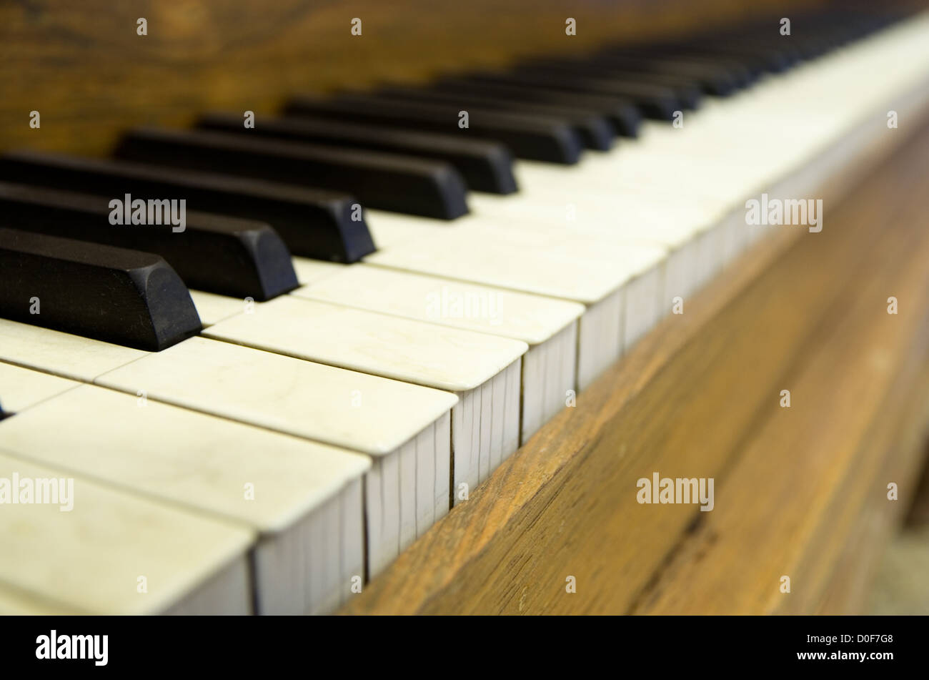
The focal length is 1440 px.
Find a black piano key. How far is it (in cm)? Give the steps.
Location: (310, 168)
Opposite edges: (121, 140), (467, 190)
Size in the image = sqrt((467 - 121)^2 + (190 - 140)^2) = 350 px
Actual size: about 8.8 cm
Distance from the camera = focal length * actual size / size in the image = 1440 * 8.8 / 350 = 36.2 cm
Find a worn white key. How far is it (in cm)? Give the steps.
Location: (313, 418)
Opposite edges: (151, 354), (446, 474)
Size in the image = sqrt((446 - 151)^2 + (474 - 354)^2) = 318 px
Actual size: about 5.5 cm
Distance from the camera = focal length * actual size / size in the image = 1440 * 5.5 / 318 = 24.9 cm
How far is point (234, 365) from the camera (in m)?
0.26
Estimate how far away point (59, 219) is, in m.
0.31
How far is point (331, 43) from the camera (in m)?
0.45
